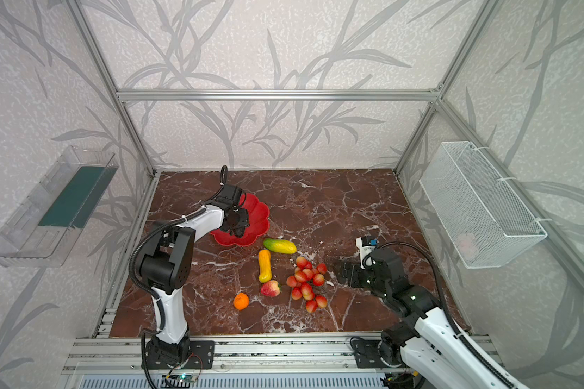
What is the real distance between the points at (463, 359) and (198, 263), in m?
0.762
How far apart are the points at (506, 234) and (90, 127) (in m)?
1.200
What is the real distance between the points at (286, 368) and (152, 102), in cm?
102.2
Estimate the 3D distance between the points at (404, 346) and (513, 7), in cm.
94.7
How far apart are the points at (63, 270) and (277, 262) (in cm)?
65.7
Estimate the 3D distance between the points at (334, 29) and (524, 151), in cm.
63.5
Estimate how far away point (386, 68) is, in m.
0.914
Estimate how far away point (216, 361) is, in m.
0.748
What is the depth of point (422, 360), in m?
0.592
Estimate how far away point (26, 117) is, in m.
0.623
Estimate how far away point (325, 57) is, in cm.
88.8
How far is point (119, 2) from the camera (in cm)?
75.4
